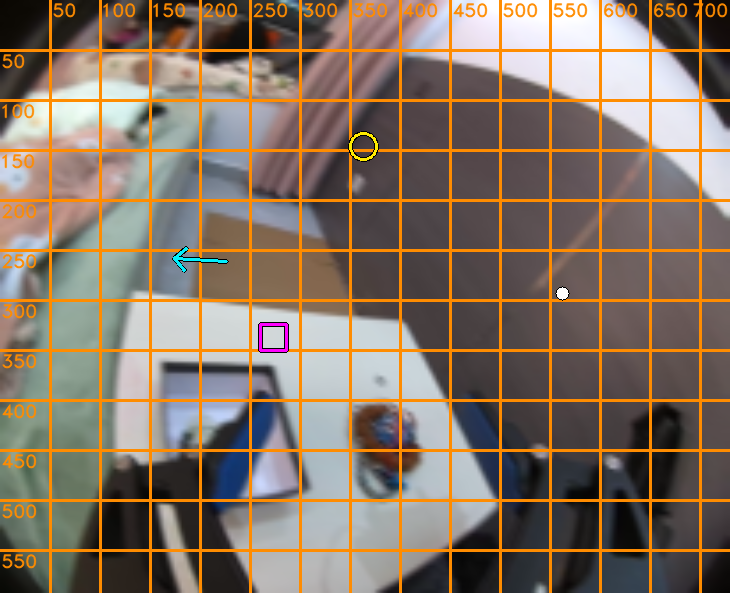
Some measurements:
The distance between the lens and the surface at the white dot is 22.6 inches.
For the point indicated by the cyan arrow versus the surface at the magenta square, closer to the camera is the surface at the magenta square.
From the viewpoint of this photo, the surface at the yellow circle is 52.0 inches away.
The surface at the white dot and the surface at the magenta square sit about 25.6 inches from each other.
